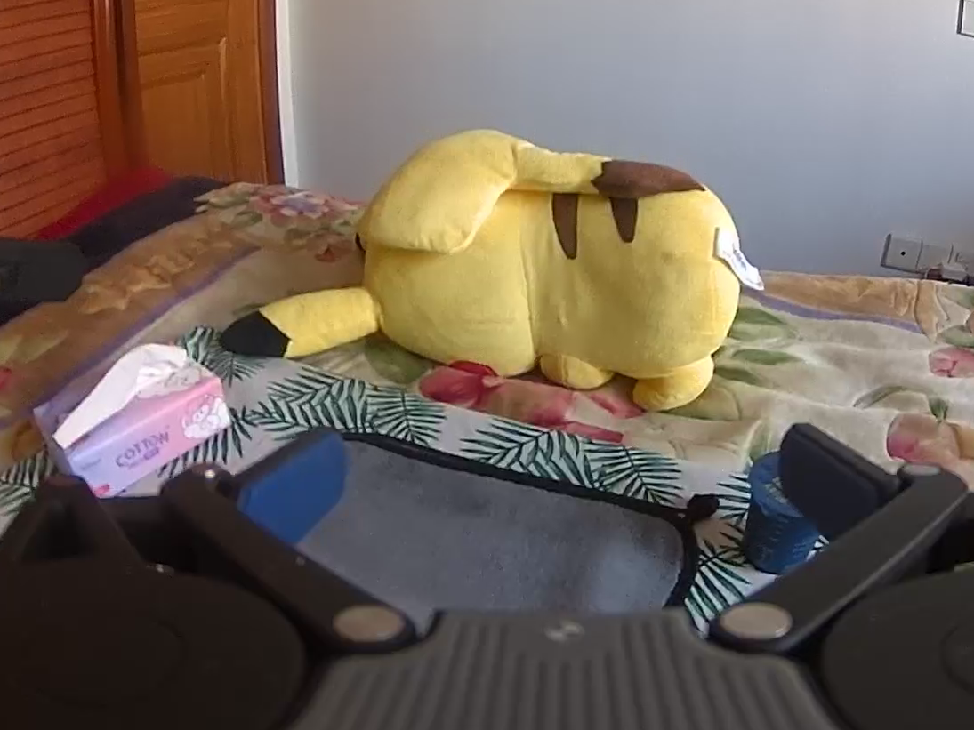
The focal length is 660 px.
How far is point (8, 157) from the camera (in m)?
0.64
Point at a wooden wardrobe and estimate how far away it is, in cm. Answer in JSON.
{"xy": [51, 27], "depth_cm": 65.8}
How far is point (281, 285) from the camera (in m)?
0.77
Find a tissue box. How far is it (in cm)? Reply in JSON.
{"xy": [169, 408], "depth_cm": 43.8}
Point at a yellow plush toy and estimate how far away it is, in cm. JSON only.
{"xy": [510, 256], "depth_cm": 61.6}
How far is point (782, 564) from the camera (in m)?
0.39
